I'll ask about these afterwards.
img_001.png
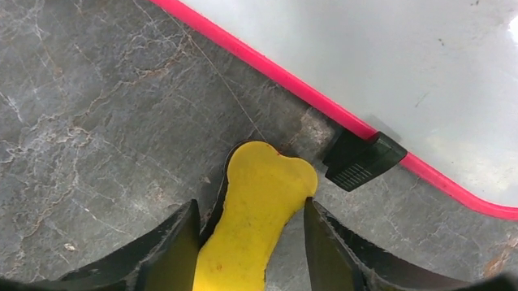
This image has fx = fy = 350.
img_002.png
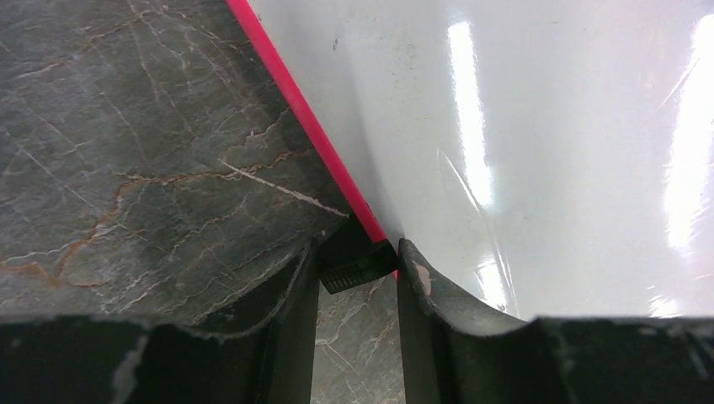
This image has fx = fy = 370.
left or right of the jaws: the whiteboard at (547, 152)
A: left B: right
B: right
